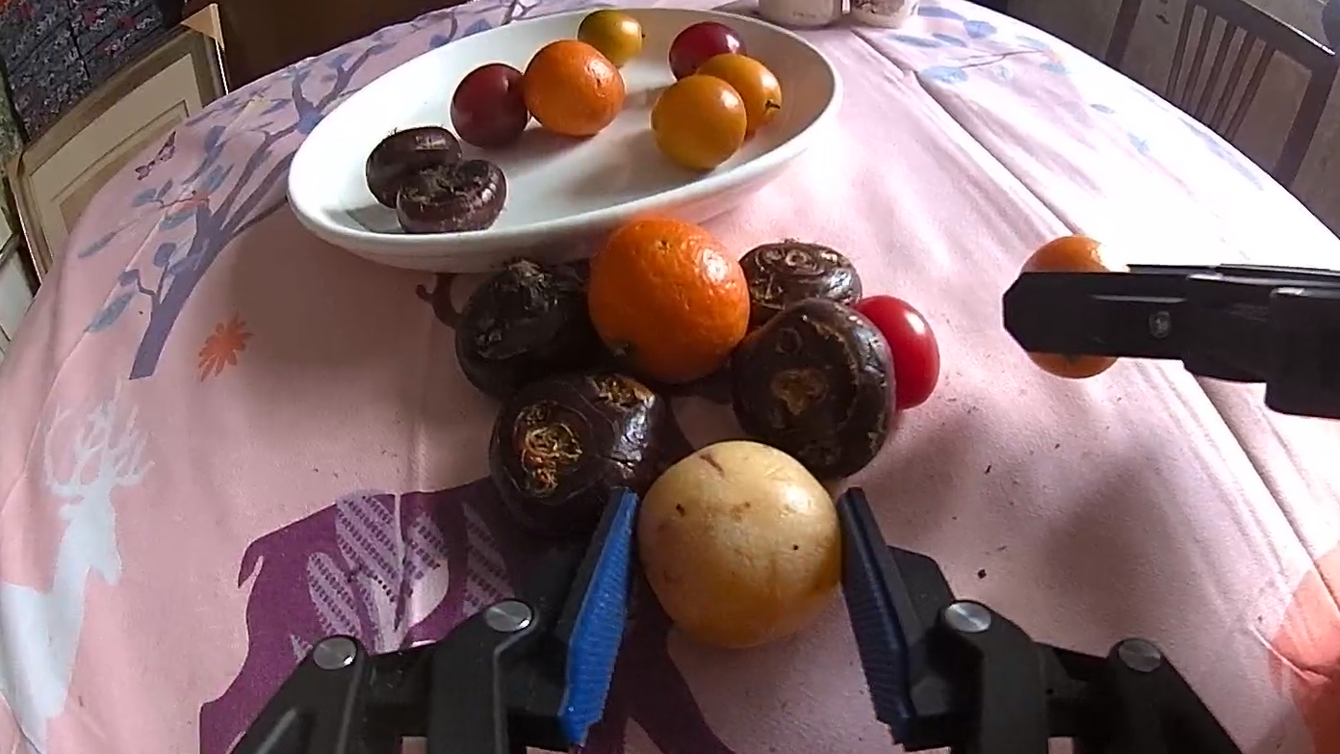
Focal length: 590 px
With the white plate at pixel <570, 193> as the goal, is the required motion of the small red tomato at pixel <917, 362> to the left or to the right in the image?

left

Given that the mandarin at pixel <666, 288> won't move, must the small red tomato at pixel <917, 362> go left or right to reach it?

left

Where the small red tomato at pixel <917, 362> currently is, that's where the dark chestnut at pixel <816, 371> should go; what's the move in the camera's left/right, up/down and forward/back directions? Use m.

0.029 m to the right, 0.002 m up and 0.015 m forward

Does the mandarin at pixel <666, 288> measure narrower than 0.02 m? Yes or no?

no

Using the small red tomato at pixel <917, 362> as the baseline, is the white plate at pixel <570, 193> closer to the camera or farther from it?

farther

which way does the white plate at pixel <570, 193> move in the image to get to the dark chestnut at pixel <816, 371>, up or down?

down

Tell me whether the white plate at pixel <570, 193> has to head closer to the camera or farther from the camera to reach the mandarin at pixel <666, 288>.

closer

